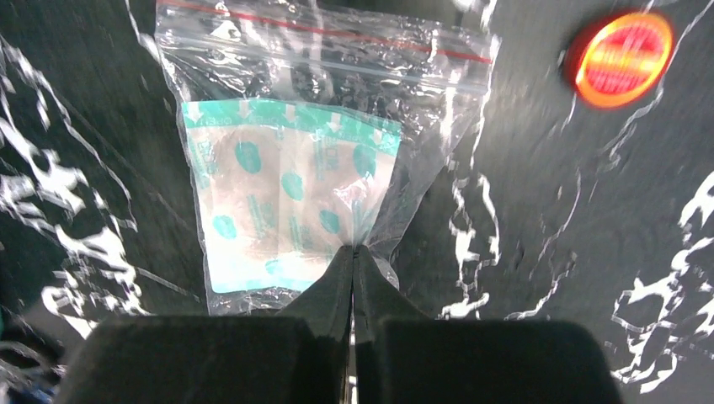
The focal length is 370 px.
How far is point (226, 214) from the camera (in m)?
0.132
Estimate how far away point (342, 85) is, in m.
0.114
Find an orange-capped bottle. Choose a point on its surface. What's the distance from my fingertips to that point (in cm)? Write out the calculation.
Where the fingertips would meet: at (353, 252), depth ~ 14.9 cm
Orange-capped bottle: at (621, 60), depth ~ 10.0 cm
Ahead = object depth - fingertip depth = 10.0 - 14.9 = -4.9 cm
Right of the fingertips ~ 7.5 cm
Down from the fingertips ~ -6.0 cm
Distance = sqrt(ahead**2 + right**2 + down**2) = sqrt((-4.9)**2 + 7.5**2 + (-6.0)**2) = 10.8 cm
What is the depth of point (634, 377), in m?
0.200
